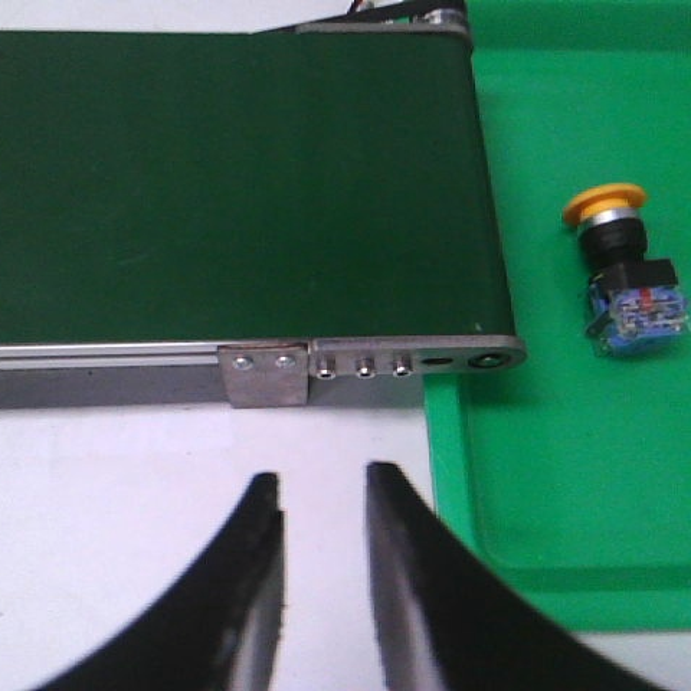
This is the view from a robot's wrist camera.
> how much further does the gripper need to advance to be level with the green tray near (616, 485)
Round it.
About 16cm.
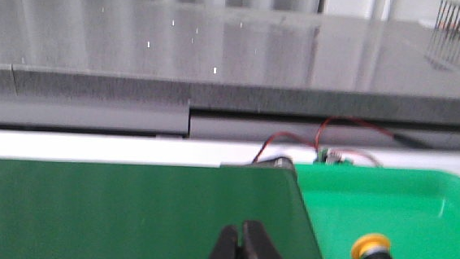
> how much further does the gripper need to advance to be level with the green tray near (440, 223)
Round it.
About 30cm.
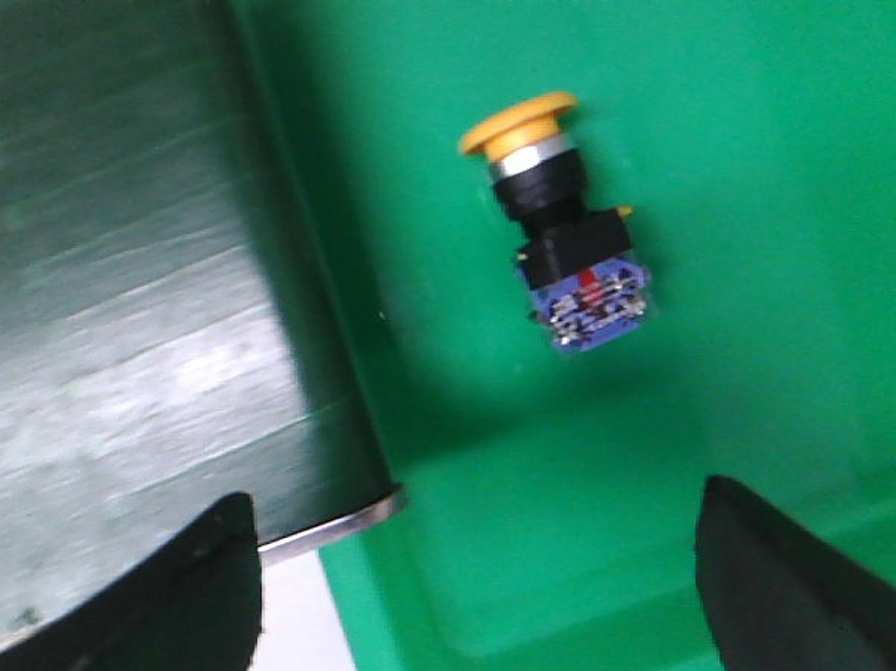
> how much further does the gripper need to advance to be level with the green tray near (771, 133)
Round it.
About 17cm.
